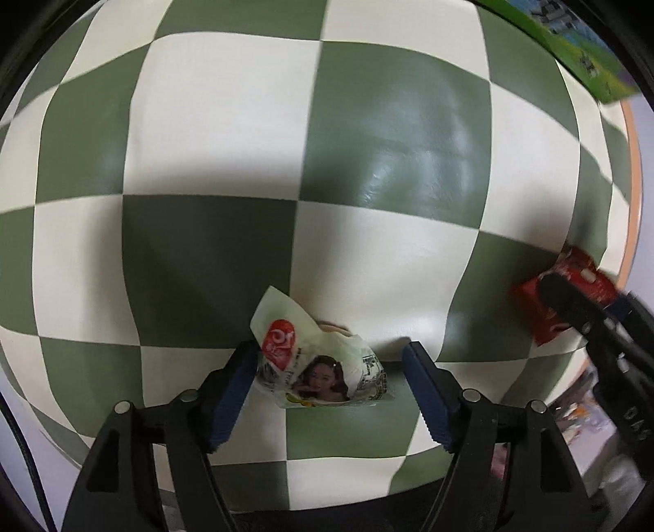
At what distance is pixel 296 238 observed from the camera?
0.10 meters

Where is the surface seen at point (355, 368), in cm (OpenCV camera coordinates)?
(1.1, 3.5, 9.1)

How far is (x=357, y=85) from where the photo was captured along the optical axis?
7.9 cm

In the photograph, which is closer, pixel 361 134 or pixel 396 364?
pixel 361 134

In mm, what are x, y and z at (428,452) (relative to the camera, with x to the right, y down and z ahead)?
(74, 129, 141)

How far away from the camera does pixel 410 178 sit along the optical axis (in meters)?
0.09

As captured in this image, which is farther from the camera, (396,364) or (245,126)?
(396,364)

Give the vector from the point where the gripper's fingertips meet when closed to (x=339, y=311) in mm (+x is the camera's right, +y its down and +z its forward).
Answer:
(5, -20, -23)

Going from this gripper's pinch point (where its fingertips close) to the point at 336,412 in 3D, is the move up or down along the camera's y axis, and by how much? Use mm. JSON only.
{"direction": "down", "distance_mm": 39}

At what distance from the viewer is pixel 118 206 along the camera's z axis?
0.08 meters

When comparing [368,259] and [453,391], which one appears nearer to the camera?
[453,391]

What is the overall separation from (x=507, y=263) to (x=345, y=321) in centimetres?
8.9

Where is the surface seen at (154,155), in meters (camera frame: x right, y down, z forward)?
(-0.071, -0.050, 0.076)

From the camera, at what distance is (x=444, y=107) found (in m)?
0.08

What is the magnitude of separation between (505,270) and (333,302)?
91 mm

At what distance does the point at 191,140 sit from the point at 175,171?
0.044ft

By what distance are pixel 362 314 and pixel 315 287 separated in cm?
2.4

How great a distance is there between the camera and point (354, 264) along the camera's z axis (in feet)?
0.33

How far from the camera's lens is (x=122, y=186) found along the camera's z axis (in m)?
0.08

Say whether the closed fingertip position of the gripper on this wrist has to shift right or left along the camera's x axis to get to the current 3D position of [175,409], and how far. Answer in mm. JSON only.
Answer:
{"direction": "left", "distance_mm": 44}

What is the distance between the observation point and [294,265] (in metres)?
0.10

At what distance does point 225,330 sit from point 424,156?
4.45 inches

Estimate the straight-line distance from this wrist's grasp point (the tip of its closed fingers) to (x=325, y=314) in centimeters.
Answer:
3.0

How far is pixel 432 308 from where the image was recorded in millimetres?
113

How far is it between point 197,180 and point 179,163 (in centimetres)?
1.2
